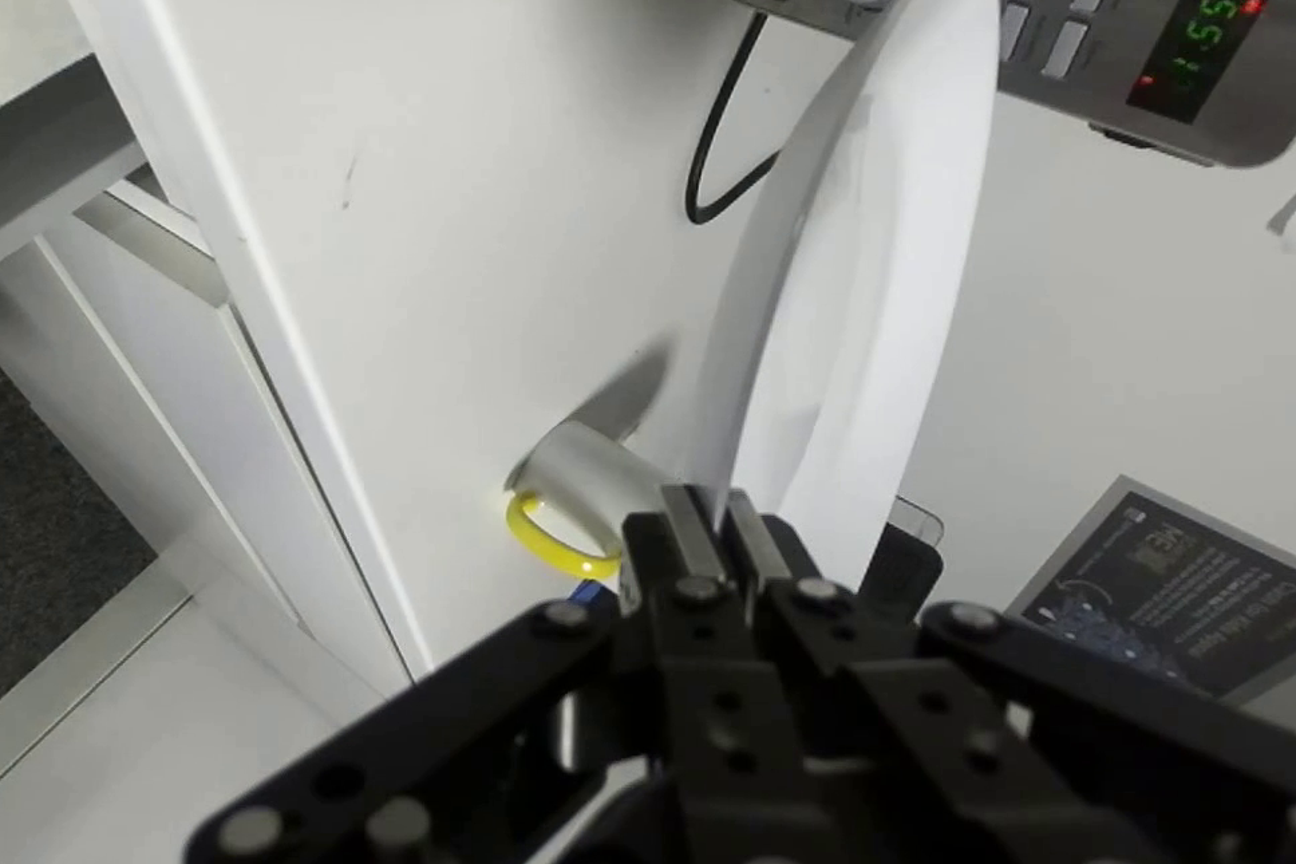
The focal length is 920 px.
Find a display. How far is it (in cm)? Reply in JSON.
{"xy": [1204, 42], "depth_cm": 32.5}
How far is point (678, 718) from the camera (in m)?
0.091
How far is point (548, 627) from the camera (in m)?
0.119
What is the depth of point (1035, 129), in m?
0.698
